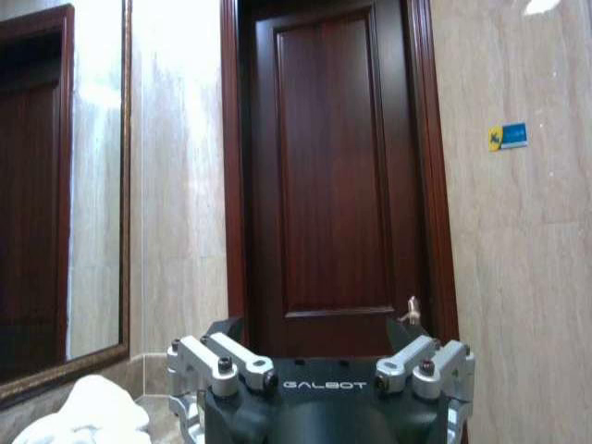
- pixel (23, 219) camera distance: 1.369 metres
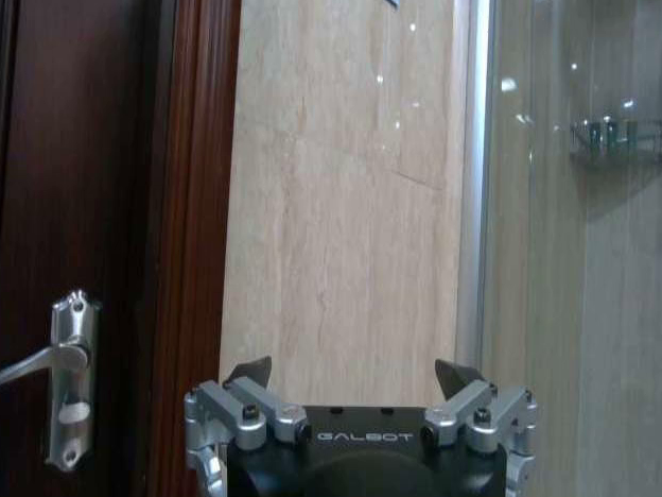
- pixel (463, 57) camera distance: 0.686 metres
